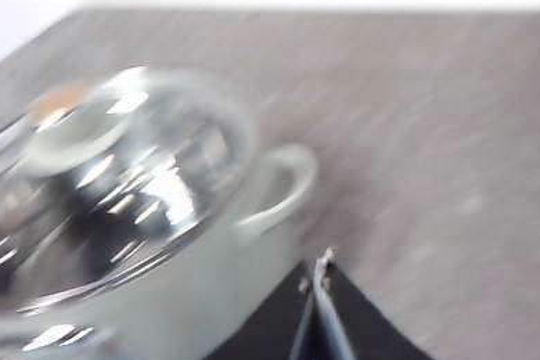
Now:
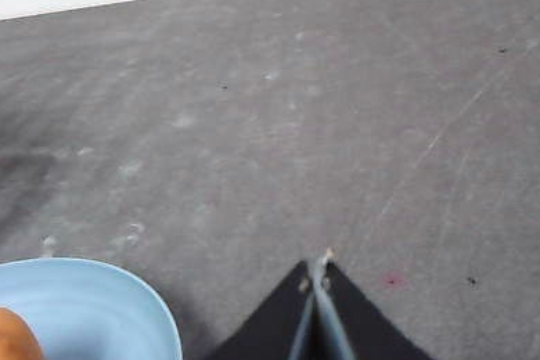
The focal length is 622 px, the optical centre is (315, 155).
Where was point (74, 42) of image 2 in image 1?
[369, 60]
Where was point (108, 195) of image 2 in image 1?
[406, 275]
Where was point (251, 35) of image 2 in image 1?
out of view
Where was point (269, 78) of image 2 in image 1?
out of view
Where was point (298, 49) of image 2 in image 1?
out of view
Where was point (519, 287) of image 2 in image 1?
out of view
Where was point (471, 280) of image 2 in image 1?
out of view
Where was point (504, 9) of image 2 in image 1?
out of view
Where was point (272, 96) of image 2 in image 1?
out of view
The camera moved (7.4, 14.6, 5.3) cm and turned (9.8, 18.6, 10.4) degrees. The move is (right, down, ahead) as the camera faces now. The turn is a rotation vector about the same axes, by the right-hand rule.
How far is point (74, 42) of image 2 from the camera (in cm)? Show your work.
In image 1: (369, 60)
Lens distortion: small
With the camera's turn undone = (369, 60) rotated by (-9.8, -18.6, -10.4) degrees = (156, 177)
Shift in y = 177 - 42 = 135 px
Pixels from centre = 177 - 155 = 22 px
Depth = (focal length * move down - pixels from centre * move ahead) / shift = (622 * 14.6 - 22 * 5.3) / 135 = (9081.2 - 116.6) / 135 = 8964.6 / 135 = 66.4 cm
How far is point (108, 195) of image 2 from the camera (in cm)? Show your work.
In image 1: (406, 275)
Lens distortion: small
With the camera's turn undone = (406, 275) rotated by (-9.8, -18.6, -10.4) degrees = (234, 390)
Shift in y = 390 - 195 = 195 px
Pixels from centre = 390 - 155 = 235 px
Depth = (focal length * move down - pixels from centre * move ahead) / shift = (622 * 14.6 - 235 * 5.3) / 195 = (9081.2 - 1245.5) / 195 = 7835.7 / 195 = 40.2 cm
